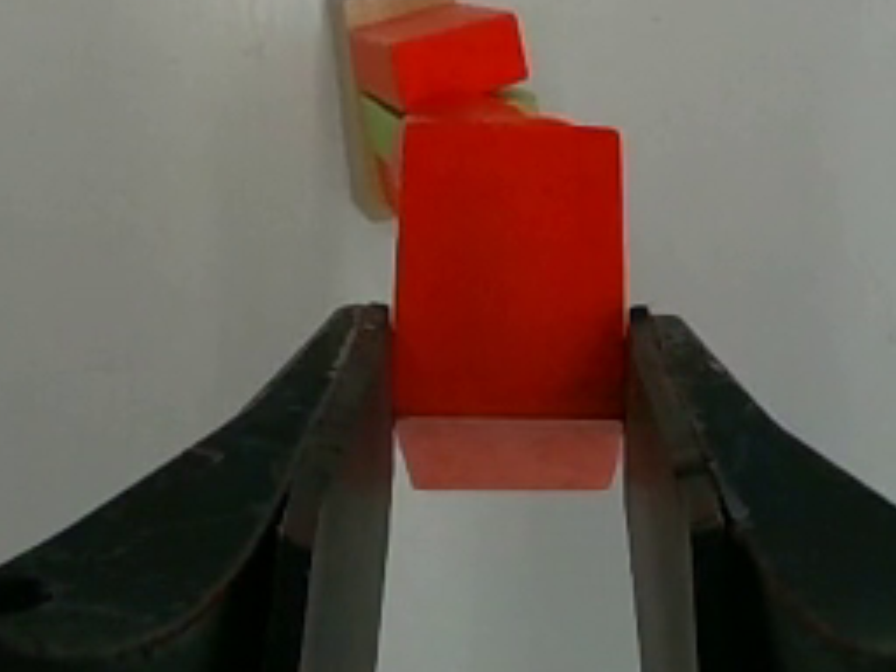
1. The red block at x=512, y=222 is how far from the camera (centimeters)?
15.0cm from the camera.
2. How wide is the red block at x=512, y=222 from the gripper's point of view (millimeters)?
My estimate is 24mm.
